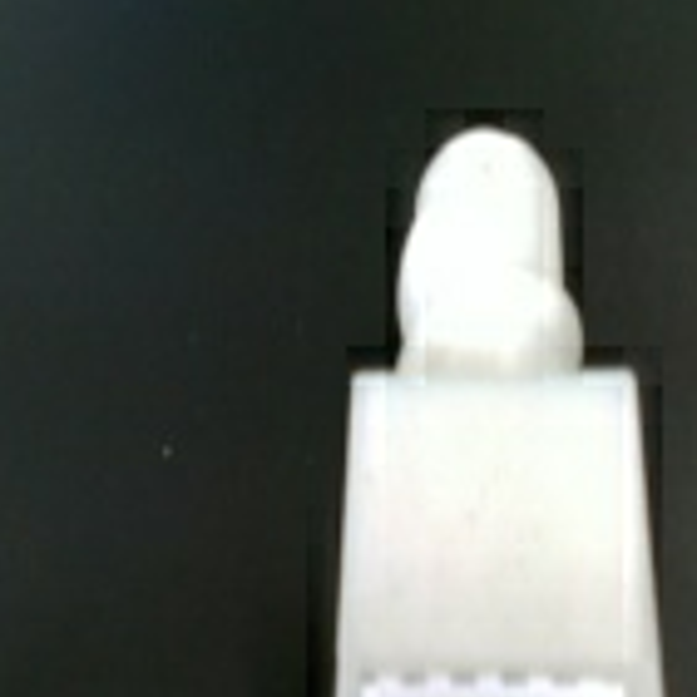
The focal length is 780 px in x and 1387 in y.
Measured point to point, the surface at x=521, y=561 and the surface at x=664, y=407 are two inches apart.
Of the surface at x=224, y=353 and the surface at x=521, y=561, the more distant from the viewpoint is the surface at x=224, y=353.
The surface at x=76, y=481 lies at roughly five inches from the camera.
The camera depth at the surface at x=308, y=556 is four inches.
